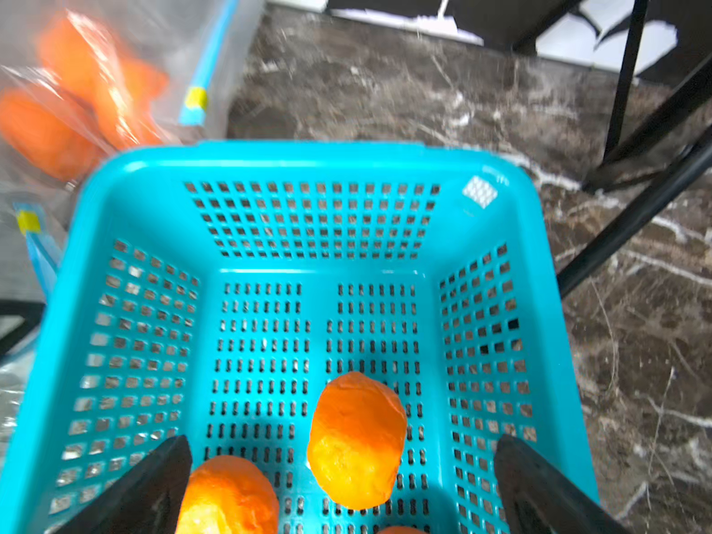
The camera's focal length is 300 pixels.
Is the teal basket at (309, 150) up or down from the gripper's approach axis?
Shift up.

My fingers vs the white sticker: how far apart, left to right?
Should be 3.3 in right.

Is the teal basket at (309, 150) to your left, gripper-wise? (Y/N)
Y

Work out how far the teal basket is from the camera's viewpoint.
Approximately 7.1 in.

